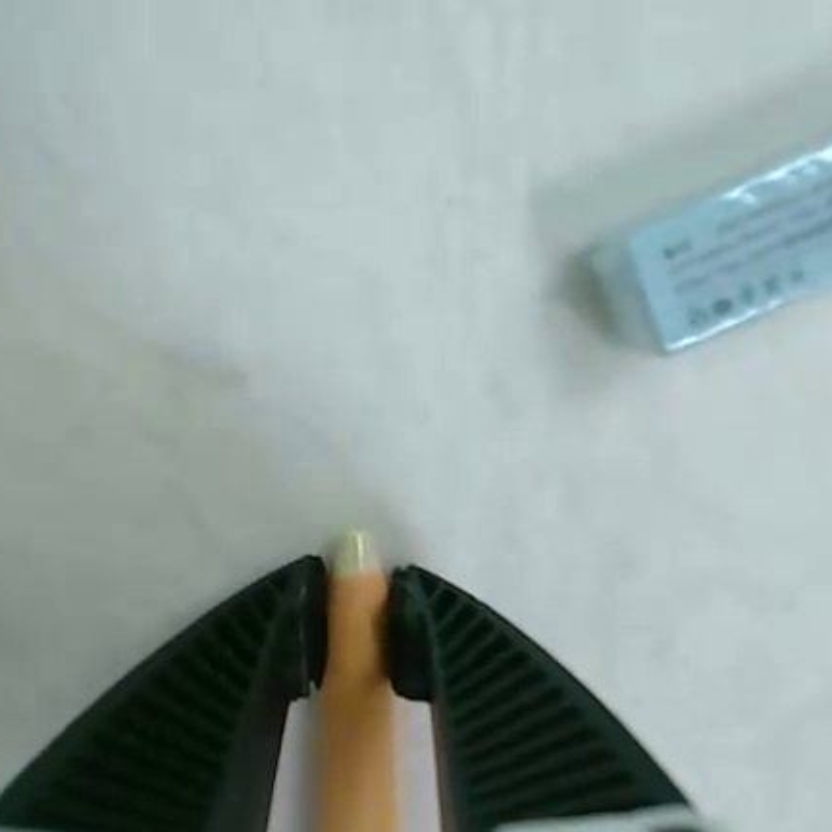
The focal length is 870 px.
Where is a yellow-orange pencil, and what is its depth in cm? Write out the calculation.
Position in the image: (359, 829)
Endpoints: (322, 728), (391, 728)
Size in pixels = 391 − 322 = 69 px
Real size ≈ 1.1 cm
Depth = focal length × real size / size in pixels = 870 × 1.1 / 69 = 13.9 cm
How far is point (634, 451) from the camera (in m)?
0.13
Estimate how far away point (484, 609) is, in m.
0.12
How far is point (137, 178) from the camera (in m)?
0.12
